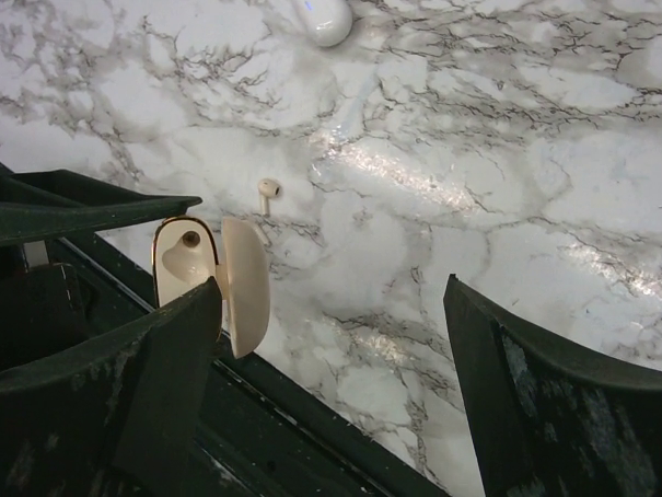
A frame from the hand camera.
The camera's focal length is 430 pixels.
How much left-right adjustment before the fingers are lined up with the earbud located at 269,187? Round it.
6 centimetres to the left

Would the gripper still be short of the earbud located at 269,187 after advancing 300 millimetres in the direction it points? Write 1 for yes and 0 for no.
0

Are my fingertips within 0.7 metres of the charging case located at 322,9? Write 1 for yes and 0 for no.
1

